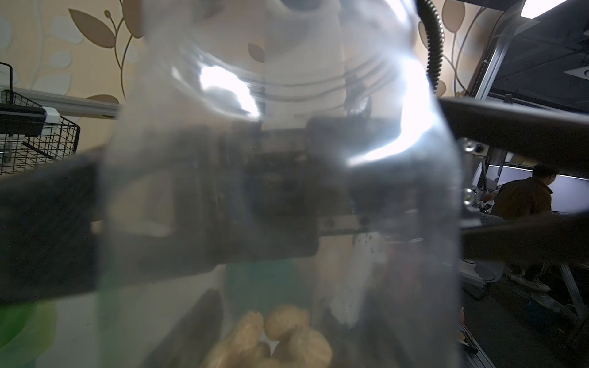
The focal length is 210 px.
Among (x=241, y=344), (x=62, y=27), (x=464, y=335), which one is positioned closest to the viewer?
(x=241, y=344)

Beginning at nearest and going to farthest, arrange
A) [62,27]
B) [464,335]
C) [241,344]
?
[241,344] < [62,27] < [464,335]

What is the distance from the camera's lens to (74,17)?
471 millimetres

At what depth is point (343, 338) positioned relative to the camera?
0.076 meters

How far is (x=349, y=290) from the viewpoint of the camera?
9.2cm

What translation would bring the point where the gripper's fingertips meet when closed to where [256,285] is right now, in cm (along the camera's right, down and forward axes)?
(-1.6, -0.9, -0.7)

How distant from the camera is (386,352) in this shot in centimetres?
9.0

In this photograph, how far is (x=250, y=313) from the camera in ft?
0.278

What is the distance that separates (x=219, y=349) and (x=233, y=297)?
0.027 meters

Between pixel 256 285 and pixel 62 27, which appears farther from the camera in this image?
pixel 62 27

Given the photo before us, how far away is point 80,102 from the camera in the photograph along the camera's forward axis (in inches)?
20.07

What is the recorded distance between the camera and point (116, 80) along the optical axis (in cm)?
59.5

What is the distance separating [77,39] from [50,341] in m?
0.619

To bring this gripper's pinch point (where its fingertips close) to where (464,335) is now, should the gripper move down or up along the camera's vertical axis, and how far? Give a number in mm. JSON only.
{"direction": "down", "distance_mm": 432}

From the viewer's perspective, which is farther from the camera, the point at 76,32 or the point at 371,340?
the point at 76,32

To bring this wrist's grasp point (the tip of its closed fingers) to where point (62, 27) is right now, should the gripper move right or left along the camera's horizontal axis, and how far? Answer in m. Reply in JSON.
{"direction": "left", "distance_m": 0.517}

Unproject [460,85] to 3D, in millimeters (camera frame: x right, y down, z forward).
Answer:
(503, -276, 616)

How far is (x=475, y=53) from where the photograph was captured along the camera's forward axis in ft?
1.950

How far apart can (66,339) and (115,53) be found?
655 mm

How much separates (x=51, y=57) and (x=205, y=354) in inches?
27.71

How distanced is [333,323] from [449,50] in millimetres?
793

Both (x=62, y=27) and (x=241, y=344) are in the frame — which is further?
(x=62, y=27)

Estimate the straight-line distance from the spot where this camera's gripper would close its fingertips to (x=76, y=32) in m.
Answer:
0.747

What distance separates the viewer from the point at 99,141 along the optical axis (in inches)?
23.67

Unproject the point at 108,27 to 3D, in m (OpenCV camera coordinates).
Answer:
(-0.490, -0.387, 0.542)

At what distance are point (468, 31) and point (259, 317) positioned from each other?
84.8cm

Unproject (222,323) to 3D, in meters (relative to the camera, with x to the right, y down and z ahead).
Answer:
(-0.031, 0.056, 0.087)
